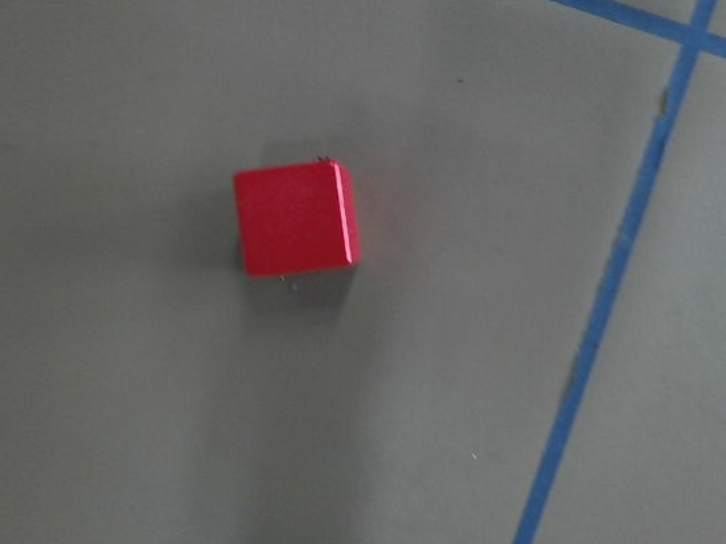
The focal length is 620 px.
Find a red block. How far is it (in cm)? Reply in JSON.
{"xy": [296, 209], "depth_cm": 28.2}
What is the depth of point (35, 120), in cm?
33.2
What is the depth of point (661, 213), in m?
0.325
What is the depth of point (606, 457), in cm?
32.9
